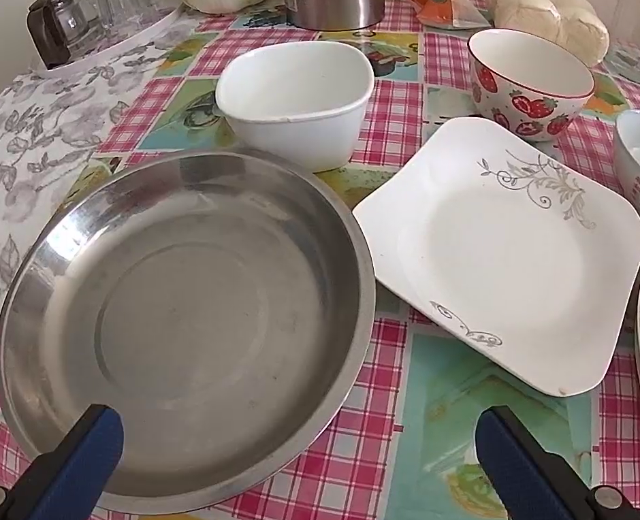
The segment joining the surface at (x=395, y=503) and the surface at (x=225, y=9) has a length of 58 cm.
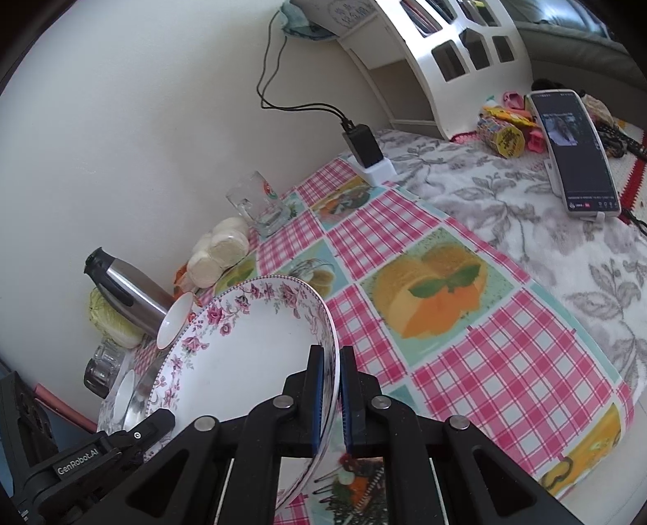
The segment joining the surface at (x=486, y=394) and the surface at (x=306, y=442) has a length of 14 cm.
